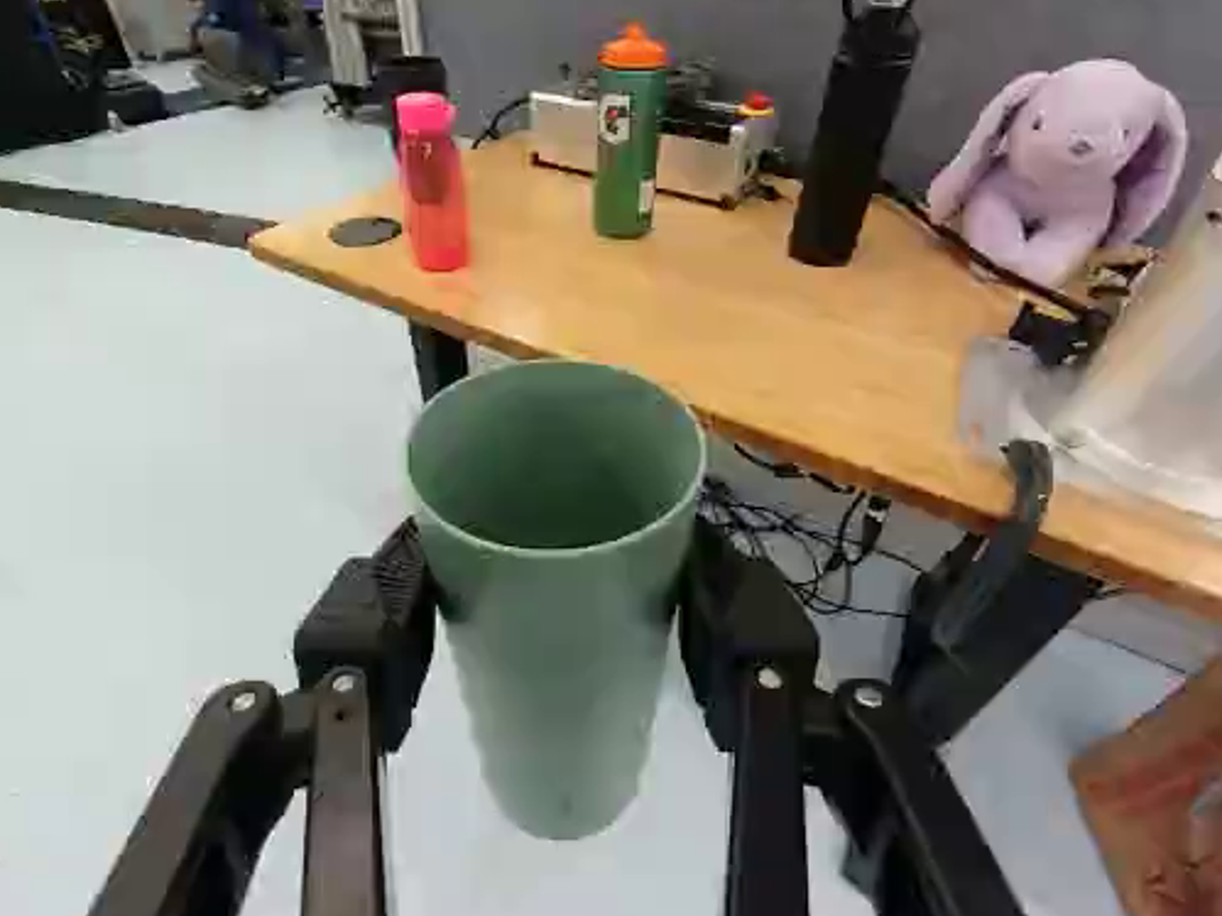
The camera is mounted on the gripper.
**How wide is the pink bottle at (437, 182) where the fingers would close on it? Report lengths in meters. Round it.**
The pink bottle at (437, 182): about 0.06 m.

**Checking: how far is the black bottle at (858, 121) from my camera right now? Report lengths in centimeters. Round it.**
About 56 cm from the camera.

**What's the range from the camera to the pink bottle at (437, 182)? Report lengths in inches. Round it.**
23 in or so.

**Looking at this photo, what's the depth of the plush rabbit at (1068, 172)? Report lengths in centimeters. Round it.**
Around 55 cm.

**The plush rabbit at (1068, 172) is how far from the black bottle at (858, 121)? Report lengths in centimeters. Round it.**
roughly 20 cm

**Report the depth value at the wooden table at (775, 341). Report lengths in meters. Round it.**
It's about 0.54 m away.

